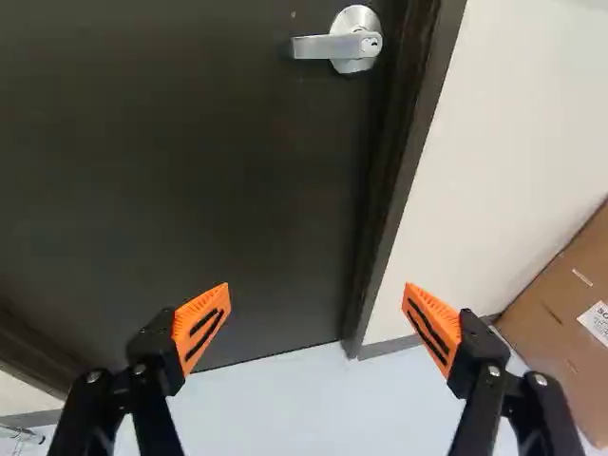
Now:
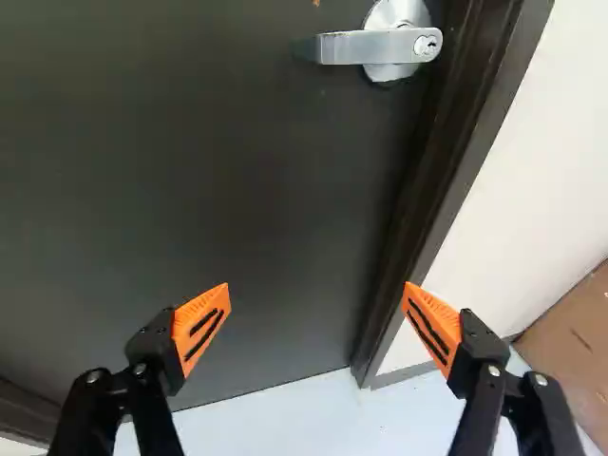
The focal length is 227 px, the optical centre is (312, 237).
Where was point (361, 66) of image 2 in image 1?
[328, 60]
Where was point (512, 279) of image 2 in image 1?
[480, 252]
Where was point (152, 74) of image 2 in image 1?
[173, 67]
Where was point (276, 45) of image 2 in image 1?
[264, 46]
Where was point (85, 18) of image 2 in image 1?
[125, 25]
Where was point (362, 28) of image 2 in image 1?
[328, 32]
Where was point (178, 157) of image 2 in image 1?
[190, 132]
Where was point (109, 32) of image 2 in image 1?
[143, 36]
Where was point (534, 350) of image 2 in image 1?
[512, 327]
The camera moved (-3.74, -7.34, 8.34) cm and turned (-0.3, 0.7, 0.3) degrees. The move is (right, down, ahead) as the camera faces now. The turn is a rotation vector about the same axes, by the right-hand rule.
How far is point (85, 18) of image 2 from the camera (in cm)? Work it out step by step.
In image 1: (125, 25)
Lens distortion: too large to triangulate
Depth by eye ≈ 20.0 cm
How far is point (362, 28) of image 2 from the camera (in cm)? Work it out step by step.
In image 1: (328, 32)
Lens distortion: small
Corrected for the turn = (328, 32) rotated by (0.3, -0.7, -0.3) degrees = (324, 30)
Disparity in x = 324 - 362 = -38 px
Pixels from centre = 324 - 312 = 12 px
Depth = (focal length × move right - pixels from centre × move ahead) / disparity = (227 × (-3.74) - 12 × 8.34) / (-38) = (-848.98 - 100.08) / (-38) = -949.06 / (-38) = 25.0 cm
